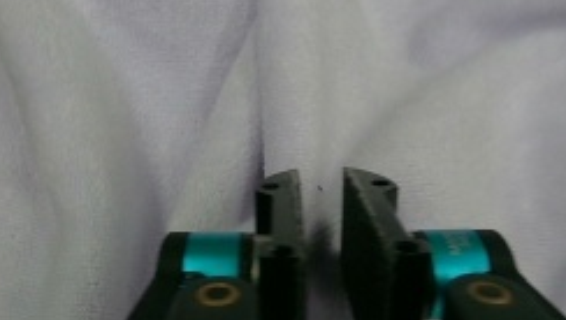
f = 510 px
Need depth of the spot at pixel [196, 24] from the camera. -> approx. 6.7 inches
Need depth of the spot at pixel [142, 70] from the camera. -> approx. 6.6 inches
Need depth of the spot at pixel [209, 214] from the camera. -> approx. 5.3 inches
